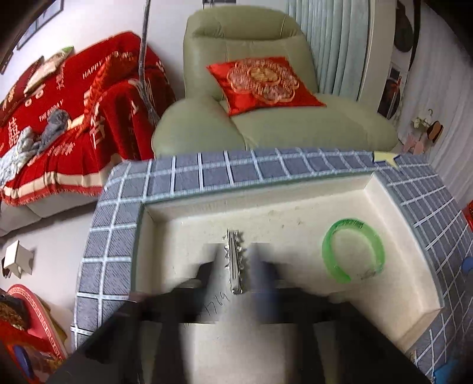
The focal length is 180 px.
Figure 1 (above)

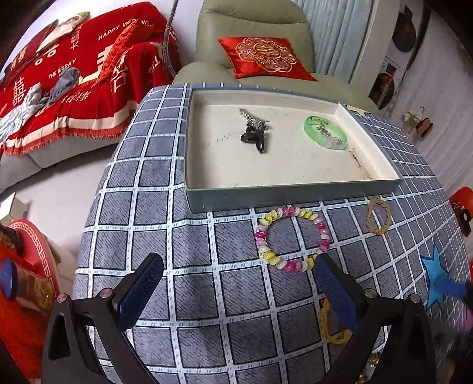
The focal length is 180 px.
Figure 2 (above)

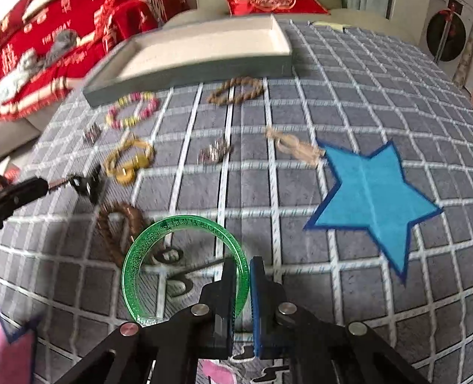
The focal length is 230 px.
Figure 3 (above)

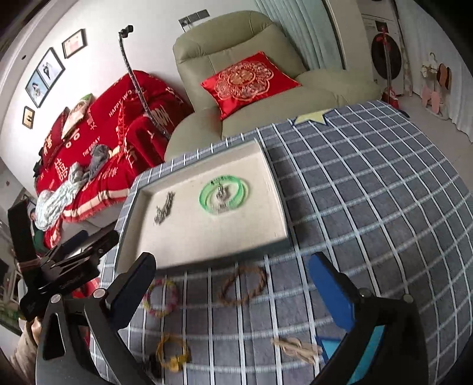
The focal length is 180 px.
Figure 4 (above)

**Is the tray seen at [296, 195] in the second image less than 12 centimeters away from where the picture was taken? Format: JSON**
{"estimate": false}

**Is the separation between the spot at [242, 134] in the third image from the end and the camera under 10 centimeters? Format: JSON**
{"estimate": false}

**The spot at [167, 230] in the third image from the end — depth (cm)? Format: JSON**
{"estimate_cm": 15.4}

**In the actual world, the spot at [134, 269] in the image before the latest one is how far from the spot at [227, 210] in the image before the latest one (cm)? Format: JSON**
{"estimate_cm": 7.8}

